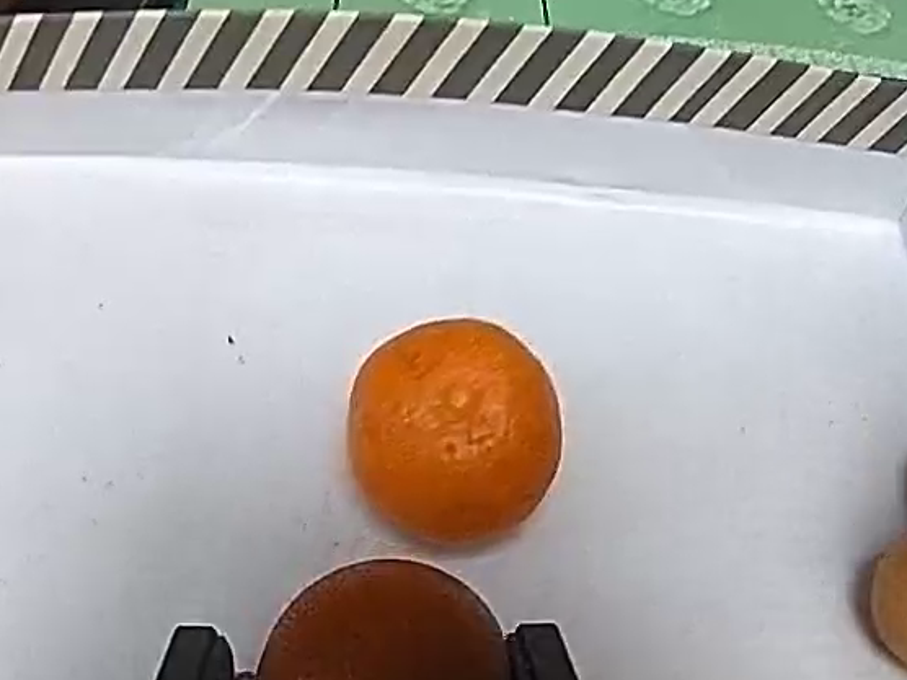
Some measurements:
Operator: To get the white tray at (18,237) out of the picture by the shortest sideways route, do I slide it left or right?
(a) right
(b) left
Robot: b
Operator: Pushing the white tray at (18,237) leftward: does that bring it nearer the image centre?
(a) yes
(b) no
Robot: b
